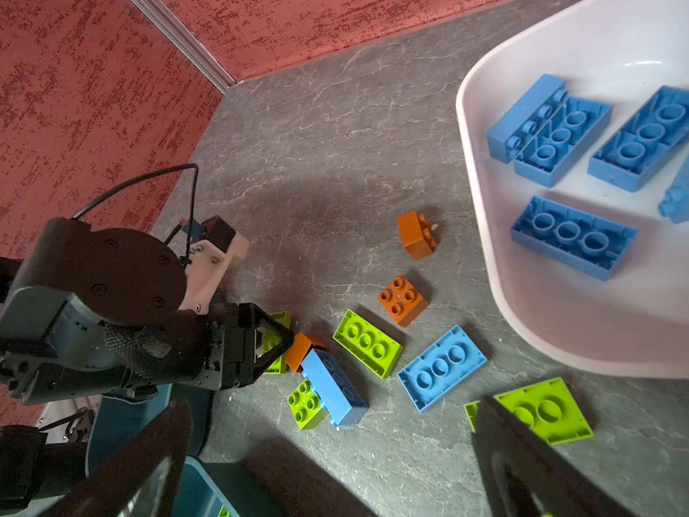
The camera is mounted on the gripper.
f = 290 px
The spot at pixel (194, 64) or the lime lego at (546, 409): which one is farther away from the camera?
the spot at pixel (194, 64)
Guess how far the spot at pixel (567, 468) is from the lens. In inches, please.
2.7 inches
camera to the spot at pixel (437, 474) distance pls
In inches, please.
8.7 inches
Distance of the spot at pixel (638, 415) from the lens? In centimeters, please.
18.2 centimeters
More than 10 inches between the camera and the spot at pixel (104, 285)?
nope
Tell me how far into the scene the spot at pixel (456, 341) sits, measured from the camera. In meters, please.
0.238 meters
